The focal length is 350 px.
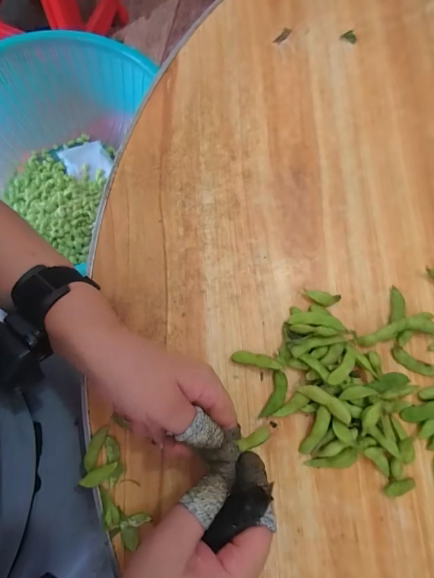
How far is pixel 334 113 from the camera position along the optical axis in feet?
1.302

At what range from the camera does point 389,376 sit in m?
0.311

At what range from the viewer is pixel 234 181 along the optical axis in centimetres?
36.8

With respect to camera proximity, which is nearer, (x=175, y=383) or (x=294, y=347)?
(x=175, y=383)

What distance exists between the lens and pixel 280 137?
38.6cm

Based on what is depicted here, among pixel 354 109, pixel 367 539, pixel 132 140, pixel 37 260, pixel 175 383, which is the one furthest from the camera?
pixel 354 109

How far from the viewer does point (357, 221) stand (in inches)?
14.40

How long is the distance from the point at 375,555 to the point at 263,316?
215mm

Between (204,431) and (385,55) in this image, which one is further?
(385,55)

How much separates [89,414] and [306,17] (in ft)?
1.595

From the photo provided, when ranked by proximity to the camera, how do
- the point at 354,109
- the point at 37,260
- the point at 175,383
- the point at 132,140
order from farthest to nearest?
the point at 354,109 → the point at 132,140 → the point at 37,260 → the point at 175,383

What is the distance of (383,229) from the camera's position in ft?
1.199

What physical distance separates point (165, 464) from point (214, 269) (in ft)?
0.595

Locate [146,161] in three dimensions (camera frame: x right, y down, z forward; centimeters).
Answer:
(-7.4, -13.0, 36.5)

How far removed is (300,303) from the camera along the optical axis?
335mm

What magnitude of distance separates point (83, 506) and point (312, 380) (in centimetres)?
24.1

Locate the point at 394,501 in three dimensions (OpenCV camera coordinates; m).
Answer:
(0.148, 0.180, 0.296)

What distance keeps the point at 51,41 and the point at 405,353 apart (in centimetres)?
69.9

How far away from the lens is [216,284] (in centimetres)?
33.5

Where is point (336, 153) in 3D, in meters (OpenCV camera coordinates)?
(0.121, -0.138, 0.382)

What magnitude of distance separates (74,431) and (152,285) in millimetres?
162

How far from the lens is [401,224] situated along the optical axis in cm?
36.7

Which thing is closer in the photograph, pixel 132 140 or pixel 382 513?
pixel 382 513
